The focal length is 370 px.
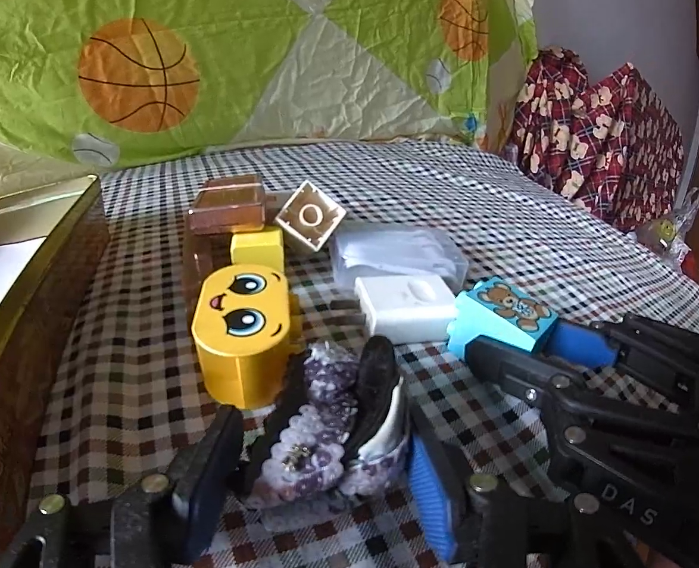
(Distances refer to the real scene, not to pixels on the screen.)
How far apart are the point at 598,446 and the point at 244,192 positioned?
0.214 metres

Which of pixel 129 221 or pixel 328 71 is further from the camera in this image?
pixel 328 71

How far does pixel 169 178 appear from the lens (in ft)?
1.201

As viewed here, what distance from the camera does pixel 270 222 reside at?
0.676 ft

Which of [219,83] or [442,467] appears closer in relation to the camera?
[442,467]

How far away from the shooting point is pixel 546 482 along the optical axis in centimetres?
11.5

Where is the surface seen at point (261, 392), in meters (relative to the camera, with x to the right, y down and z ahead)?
(-0.033, 0.040, 0.129)

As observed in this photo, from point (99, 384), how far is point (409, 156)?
1.650 ft

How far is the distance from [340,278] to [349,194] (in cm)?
17.2

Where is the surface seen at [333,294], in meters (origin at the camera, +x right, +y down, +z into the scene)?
(-0.009, 0.006, 0.207)

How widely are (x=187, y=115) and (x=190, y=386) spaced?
390 millimetres

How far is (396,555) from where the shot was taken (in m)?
0.090

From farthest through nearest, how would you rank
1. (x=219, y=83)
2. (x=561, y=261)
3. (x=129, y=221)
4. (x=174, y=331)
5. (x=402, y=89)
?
(x=402, y=89), (x=219, y=83), (x=561, y=261), (x=129, y=221), (x=174, y=331)

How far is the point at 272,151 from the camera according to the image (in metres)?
0.483

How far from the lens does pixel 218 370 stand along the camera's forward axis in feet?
0.403

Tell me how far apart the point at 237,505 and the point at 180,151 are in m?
0.457

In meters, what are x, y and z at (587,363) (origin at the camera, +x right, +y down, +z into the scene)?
(0.111, 0.033, 0.139)

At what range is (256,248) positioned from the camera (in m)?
0.189

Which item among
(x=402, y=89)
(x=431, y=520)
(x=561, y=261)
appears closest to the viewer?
(x=431, y=520)

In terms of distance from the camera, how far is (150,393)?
0.434 feet

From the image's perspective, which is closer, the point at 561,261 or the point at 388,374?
the point at 388,374

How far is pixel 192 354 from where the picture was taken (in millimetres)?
154

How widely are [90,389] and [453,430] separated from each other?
0.504 feet
